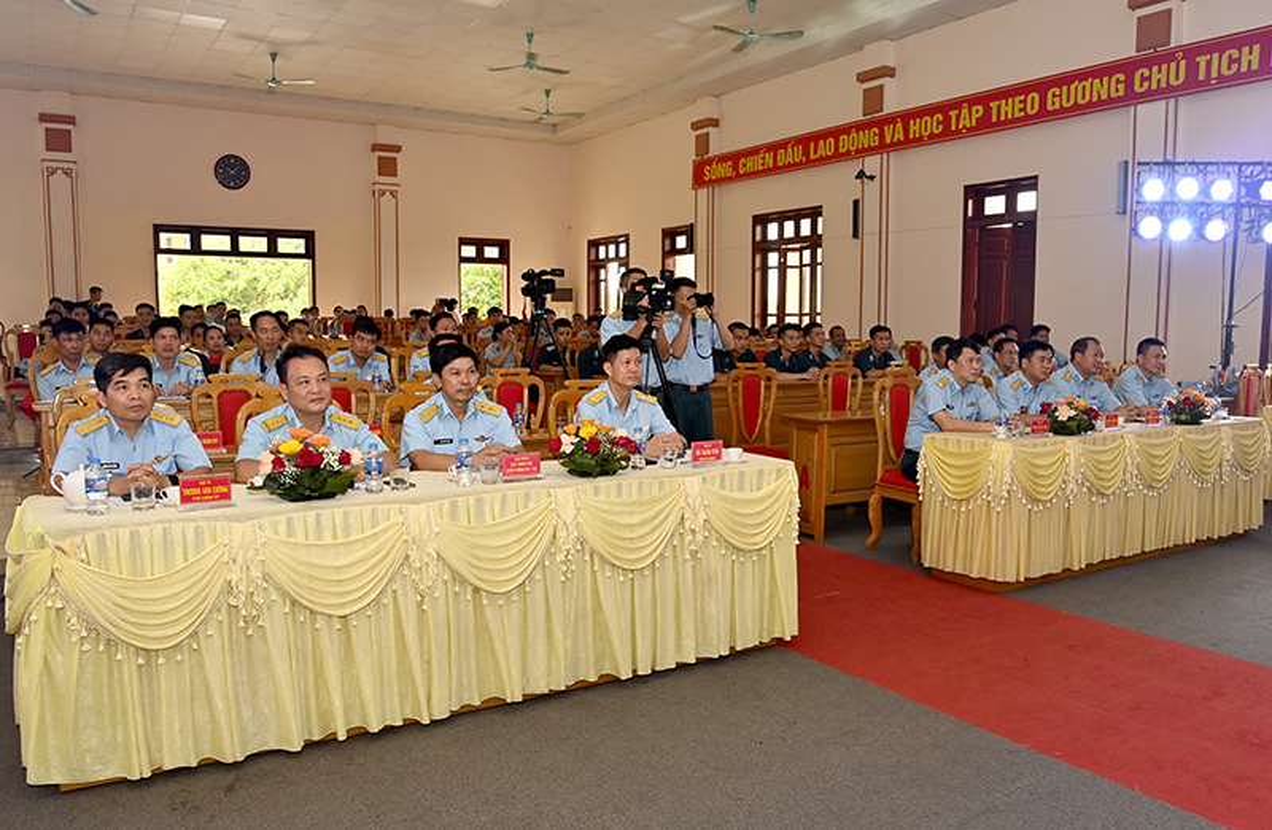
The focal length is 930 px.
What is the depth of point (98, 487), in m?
2.416
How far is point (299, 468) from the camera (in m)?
2.514
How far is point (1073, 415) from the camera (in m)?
4.258
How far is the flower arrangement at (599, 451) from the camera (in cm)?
295.4
